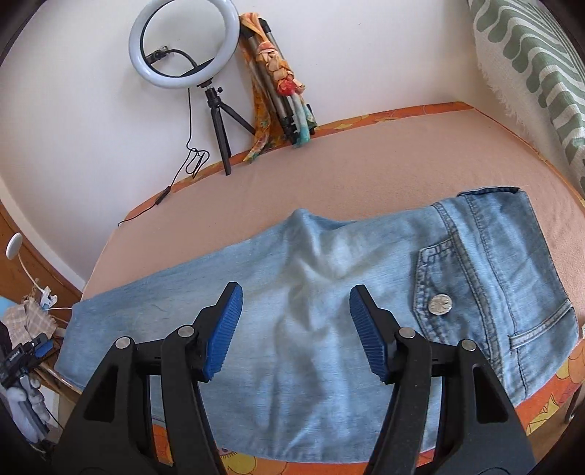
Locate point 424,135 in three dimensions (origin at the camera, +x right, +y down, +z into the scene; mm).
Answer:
(253, -182, 355)

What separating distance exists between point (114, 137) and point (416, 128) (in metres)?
0.839

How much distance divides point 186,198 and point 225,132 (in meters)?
0.196

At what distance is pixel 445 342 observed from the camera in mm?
121

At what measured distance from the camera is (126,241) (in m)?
0.504

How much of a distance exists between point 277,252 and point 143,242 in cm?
38.8

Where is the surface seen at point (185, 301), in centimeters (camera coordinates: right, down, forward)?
(-13.8, 9.1, 25.4)

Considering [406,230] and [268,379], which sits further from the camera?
[406,230]

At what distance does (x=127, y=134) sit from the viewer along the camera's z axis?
19.88 inches

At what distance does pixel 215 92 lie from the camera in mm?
422

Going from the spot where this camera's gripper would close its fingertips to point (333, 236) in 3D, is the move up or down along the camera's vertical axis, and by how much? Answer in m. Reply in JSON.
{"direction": "up", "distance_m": 0.030}

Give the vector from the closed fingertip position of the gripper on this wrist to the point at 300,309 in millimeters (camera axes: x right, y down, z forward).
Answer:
(5, 37, 69)

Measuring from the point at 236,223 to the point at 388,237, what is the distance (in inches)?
9.31

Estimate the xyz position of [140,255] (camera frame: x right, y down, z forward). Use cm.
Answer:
(-33.6, 5.6, 41.2)

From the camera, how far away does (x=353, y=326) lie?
0.549 ft

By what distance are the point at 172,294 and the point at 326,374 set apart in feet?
0.751

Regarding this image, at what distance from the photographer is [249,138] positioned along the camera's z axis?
1.784 feet

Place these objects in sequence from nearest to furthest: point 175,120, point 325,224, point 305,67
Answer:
point 325,224
point 305,67
point 175,120

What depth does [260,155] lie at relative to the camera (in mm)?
507

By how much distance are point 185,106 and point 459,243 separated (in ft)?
2.063

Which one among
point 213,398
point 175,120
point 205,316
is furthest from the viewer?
point 175,120

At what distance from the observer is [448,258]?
0.161 meters

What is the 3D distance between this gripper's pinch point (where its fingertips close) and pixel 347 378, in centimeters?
8.7

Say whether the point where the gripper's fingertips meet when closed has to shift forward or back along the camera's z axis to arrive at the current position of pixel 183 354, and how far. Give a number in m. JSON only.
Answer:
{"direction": "back", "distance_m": 0.071}

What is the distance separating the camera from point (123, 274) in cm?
39.1

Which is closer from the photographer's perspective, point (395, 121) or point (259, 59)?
point (259, 59)
